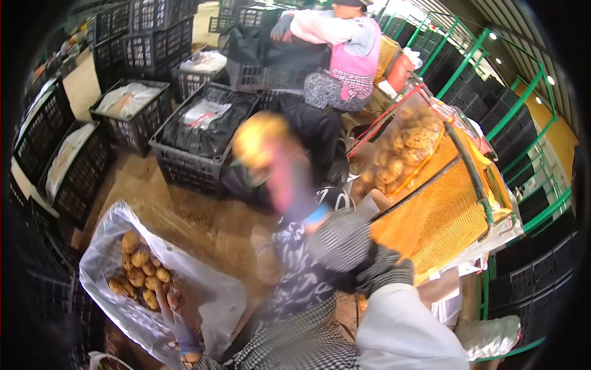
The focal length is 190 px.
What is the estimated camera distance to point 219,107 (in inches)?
30.58

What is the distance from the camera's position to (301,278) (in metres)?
0.38

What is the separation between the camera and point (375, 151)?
0.70 meters

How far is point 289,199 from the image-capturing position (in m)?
0.29

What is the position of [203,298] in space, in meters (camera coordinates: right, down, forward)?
(-0.386, 0.440, 0.601)

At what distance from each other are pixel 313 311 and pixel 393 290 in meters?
0.23

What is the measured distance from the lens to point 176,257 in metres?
0.42

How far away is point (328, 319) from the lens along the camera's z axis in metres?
0.39

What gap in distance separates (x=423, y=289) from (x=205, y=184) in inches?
47.49

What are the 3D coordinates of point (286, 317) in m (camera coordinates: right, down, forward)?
(-0.031, 0.295, 0.366)

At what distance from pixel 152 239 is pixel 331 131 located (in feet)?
2.90

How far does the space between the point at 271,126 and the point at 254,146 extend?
0.04 metres

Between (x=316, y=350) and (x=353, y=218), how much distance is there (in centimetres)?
31.6

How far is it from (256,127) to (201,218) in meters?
0.66

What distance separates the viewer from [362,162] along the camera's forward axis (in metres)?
0.76

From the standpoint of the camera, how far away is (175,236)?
27.38 inches

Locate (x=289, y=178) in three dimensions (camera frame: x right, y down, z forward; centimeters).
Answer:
(-1.4, -1.5, 28.4)

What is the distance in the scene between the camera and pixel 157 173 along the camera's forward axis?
79.5 cm
